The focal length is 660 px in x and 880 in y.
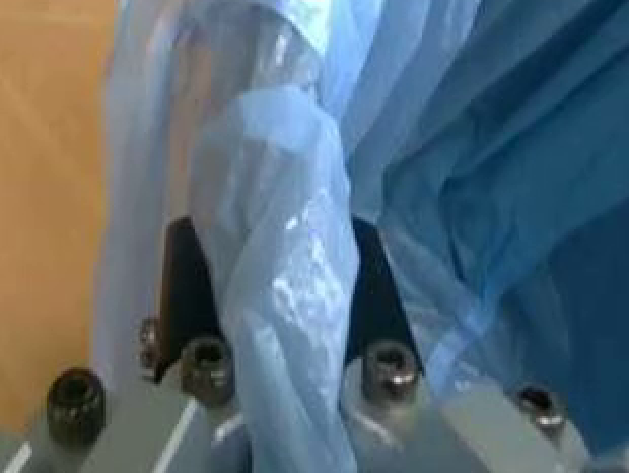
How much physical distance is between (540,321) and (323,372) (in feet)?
0.789

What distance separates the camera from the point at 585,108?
9.80 inches

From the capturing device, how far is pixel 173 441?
0.251 ft

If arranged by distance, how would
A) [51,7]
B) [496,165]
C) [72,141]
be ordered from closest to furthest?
[496,165] → [72,141] → [51,7]

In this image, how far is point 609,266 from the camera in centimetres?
28.5

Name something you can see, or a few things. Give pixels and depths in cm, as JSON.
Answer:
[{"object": "bag", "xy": [536, 116], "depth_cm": 25.5}]

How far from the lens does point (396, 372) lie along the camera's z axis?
94mm

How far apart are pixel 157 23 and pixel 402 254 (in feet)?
0.664

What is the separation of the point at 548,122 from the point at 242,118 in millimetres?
194

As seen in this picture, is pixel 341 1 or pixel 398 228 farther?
pixel 398 228

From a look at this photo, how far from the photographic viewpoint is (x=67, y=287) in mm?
572

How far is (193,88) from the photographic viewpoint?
10.4cm

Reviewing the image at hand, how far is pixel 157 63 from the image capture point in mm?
117

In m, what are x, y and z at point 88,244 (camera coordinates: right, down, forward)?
(-0.212, 0.006, 0.597)

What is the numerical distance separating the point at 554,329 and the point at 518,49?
0.372 ft

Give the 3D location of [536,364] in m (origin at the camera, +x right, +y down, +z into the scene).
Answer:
(0.096, 0.042, 0.313)

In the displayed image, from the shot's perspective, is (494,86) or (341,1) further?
(494,86)

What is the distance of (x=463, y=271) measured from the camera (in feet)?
1.012
